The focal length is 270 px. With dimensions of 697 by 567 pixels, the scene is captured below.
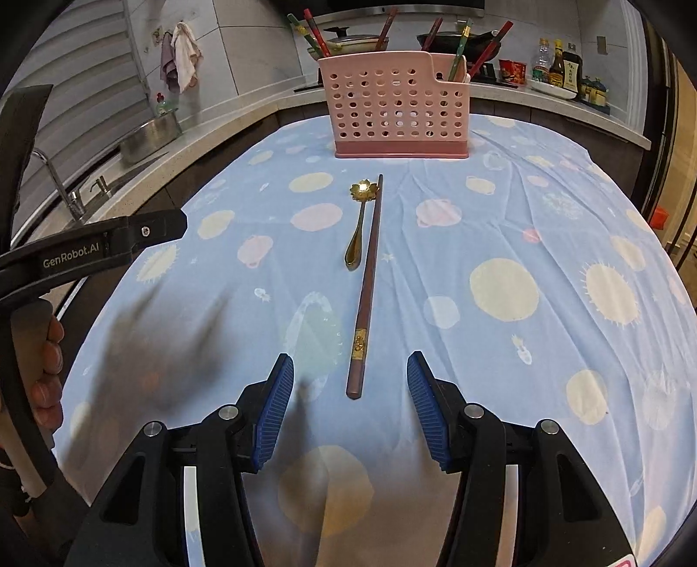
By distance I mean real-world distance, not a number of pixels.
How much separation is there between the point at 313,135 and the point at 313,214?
0.287 m

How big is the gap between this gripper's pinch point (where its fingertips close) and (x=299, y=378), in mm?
33

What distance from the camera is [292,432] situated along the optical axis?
12.2 cm

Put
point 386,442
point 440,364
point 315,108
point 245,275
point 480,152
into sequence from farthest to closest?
point 315,108 > point 480,152 > point 245,275 > point 440,364 > point 386,442

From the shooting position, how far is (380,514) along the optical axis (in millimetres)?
89

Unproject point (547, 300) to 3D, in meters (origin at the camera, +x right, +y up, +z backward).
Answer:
(0.133, -0.005, -0.146)

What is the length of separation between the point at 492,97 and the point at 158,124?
103.2 centimetres

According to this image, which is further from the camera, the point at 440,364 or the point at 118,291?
the point at 118,291

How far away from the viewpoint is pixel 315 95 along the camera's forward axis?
650 mm

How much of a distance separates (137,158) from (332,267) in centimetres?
93.6

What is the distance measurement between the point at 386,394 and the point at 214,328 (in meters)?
0.126

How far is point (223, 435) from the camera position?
0.065 meters

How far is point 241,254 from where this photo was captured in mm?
224

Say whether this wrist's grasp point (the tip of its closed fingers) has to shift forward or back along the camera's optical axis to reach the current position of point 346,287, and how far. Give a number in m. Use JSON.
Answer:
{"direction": "forward", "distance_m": 0.051}

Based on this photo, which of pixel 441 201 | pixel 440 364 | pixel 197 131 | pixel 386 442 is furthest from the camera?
pixel 197 131

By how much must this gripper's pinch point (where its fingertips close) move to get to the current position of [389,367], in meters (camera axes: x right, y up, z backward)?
(0.019, -0.003, -0.009)

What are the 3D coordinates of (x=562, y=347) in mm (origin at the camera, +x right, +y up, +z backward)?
(128, -33, -124)

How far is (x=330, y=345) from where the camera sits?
0.152 metres

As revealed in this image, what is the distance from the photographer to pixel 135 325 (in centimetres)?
19.0

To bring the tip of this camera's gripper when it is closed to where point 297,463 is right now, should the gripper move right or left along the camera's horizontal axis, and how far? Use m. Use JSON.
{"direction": "left", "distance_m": 0.027}

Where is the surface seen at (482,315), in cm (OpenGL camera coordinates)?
(8.0, -1.3, -15.0)

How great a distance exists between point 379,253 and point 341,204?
0.081 metres

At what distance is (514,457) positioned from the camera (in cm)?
6.1

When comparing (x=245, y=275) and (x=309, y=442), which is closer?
(x=309, y=442)

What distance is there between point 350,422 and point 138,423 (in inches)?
5.89

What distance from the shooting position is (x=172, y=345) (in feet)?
0.554

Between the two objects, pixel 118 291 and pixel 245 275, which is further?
pixel 118 291
